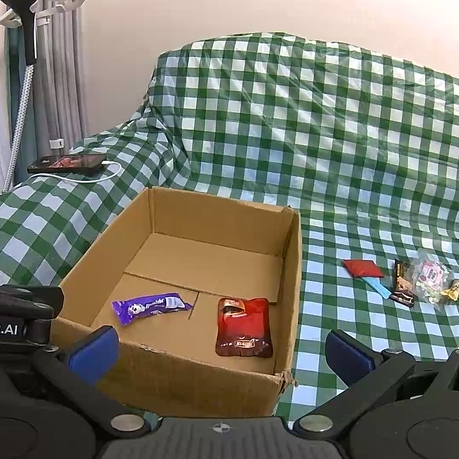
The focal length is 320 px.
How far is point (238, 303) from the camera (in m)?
0.480
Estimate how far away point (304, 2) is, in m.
0.669
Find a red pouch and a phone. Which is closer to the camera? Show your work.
Red pouch: at (243, 320), depth ~ 44.7 cm
Phone: at (88, 164), depth ~ 54.6 cm
Depths: 44.7 < 54.6
Answer: red pouch
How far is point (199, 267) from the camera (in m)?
0.550
